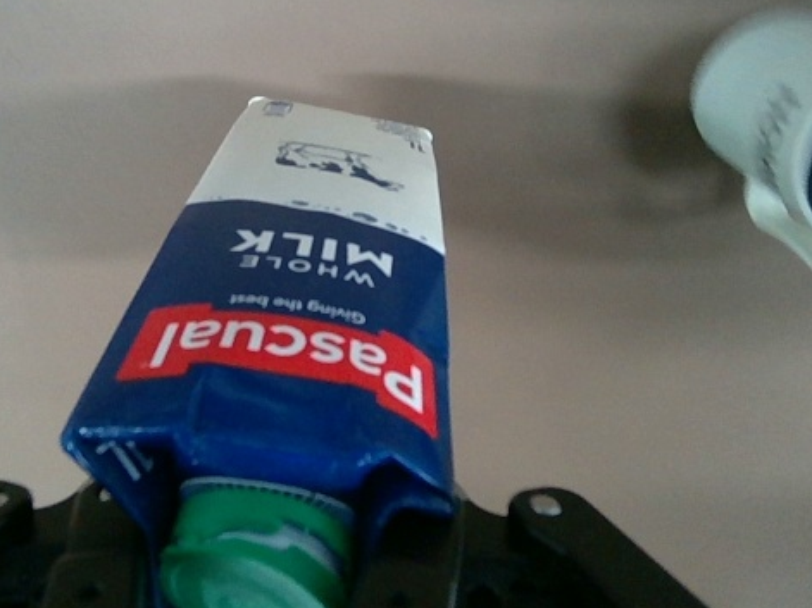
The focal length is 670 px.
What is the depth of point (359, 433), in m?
0.104
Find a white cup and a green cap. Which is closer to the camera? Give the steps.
White cup: at (781, 85), depth ≈ 26.7 cm
Green cap: at (259, 550), depth ≈ 9.9 cm
Compare the depths: 9.9 < 26.7
Closer to the camera: green cap
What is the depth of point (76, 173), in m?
0.374
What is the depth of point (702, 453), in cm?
44.3
